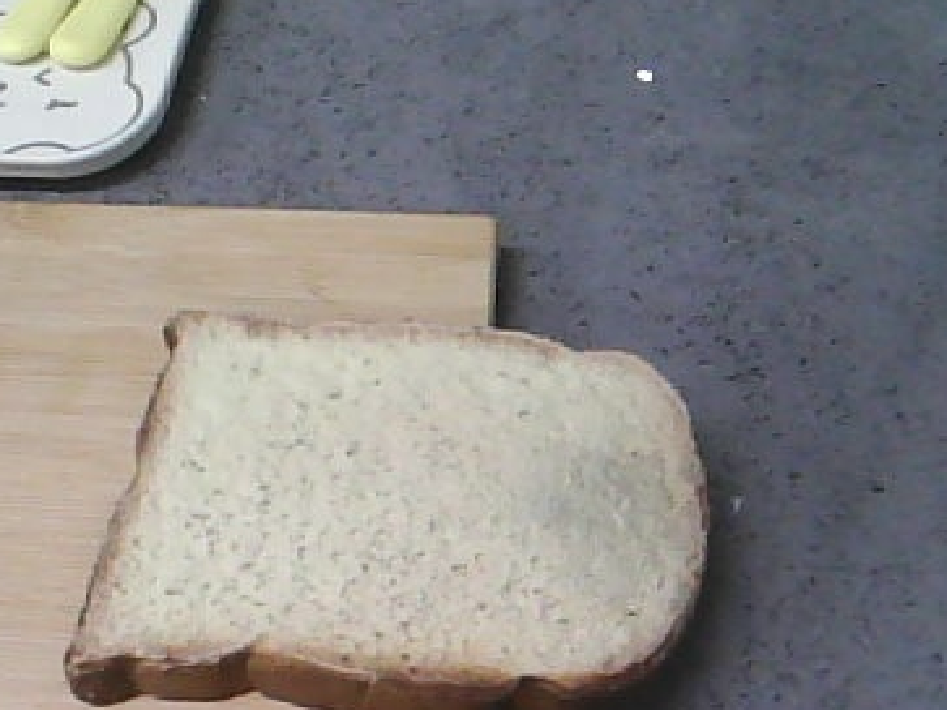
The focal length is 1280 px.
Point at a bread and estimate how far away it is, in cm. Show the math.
Pixel: (400, 525)
Opposite edges: (122, 504), (702, 546)
Size in pixels = √((702 − 122)² + (546 − 504)²) = 582 px
Real size ≈ 13.4 cm
Distance = focal length × real size ÷ size in pixels = 1280 × 13.4 ÷ 582 = 29.5 cm
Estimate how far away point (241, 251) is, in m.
0.38
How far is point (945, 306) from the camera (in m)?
0.37
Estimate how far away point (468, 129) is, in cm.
43.2
